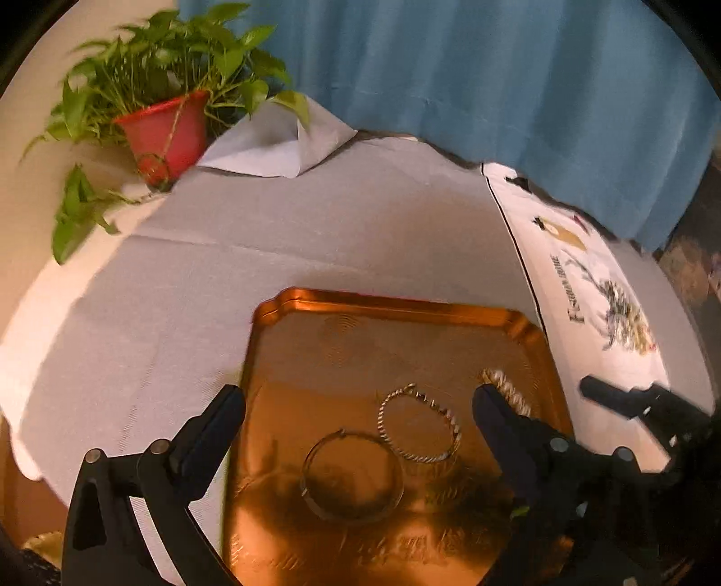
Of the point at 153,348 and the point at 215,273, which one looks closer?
the point at 153,348

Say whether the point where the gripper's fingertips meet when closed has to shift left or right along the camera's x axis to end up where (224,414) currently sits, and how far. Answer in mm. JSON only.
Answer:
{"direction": "left", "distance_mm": 50}

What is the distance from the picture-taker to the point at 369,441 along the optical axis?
0.165 meters

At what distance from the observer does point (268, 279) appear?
240mm

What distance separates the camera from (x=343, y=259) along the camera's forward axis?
26.6 cm

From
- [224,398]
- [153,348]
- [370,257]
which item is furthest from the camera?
[370,257]

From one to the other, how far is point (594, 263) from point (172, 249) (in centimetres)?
62.8

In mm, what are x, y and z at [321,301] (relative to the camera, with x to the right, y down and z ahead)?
(-30, -4, 221)

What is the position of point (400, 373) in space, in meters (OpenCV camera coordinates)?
(0.031, 0.050, 0.198)

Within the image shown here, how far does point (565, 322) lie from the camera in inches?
10.03

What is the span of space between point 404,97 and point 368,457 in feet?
1.842

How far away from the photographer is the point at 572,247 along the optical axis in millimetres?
367

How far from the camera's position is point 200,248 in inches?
10.07

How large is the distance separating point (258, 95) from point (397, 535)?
0.448 m

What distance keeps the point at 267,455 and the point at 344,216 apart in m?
0.260

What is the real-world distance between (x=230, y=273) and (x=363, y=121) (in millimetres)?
387

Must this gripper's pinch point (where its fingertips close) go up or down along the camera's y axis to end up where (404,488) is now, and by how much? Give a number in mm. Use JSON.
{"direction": "down", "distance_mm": 81}

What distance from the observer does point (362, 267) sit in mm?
262

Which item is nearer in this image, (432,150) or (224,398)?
(224,398)

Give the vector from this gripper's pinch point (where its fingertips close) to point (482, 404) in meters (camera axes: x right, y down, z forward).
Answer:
(0.051, 0.005, -0.031)

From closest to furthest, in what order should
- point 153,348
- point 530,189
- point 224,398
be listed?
point 224,398 → point 153,348 → point 530,189

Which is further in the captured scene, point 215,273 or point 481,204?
point 481,204

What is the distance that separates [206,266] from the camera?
0.793 feet

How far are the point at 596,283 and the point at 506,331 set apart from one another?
0.846 ft

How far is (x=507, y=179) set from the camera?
0.492m

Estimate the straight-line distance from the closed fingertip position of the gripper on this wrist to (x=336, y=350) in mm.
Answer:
76

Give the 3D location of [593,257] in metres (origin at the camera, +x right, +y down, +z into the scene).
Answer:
(0.427, -0.089, 0.366)
